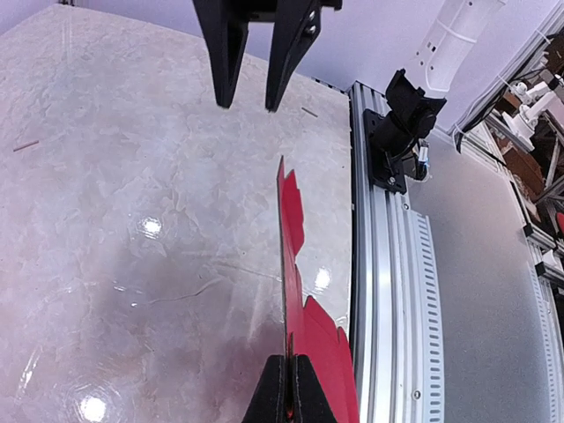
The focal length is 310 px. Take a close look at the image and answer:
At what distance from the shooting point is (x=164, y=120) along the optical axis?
380 millimetres

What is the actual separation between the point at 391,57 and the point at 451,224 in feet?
1.237

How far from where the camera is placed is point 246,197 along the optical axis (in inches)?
14.23

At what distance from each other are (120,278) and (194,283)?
2.80 inches

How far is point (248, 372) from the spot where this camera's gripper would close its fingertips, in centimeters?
18.9

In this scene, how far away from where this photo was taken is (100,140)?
0.325 meters

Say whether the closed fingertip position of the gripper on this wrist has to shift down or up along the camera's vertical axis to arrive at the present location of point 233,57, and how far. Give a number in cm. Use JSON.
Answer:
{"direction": "up", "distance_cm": 14.1}

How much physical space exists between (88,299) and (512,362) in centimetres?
59.2

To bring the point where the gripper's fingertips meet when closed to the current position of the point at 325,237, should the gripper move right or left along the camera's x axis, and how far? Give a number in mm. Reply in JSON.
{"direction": "right", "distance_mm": 50}

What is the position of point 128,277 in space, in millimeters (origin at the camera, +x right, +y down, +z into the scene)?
(-143, 60, 260)

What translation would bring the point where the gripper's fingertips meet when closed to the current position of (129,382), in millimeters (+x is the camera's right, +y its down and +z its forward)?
(-130, 91, 117)

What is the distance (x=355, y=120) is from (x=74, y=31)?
567 mm

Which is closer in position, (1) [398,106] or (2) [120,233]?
(2) [120,233]

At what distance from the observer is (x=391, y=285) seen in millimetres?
369

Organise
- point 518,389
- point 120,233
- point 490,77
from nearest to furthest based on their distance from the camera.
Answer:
point 120,233 → point 518,389 → point 490,77

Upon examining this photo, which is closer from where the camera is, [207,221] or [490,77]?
[207,221]

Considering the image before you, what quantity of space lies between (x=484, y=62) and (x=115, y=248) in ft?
2.481

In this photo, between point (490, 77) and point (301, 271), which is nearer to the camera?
point (301, 271)

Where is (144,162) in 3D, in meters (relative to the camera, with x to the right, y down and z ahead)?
(-0.160, -0.057, 0.334)

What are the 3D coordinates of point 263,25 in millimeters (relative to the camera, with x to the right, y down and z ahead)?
(-41, -378, 552)

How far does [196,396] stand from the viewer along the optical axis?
226 millimetres

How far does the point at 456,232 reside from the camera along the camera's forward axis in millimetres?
483

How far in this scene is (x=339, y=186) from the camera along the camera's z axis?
1.424ft

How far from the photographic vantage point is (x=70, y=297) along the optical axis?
22.6 cm

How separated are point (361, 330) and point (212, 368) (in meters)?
0.167

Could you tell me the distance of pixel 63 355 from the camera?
0.649ft

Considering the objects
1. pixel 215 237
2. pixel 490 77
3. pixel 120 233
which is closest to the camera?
pixel 120 233
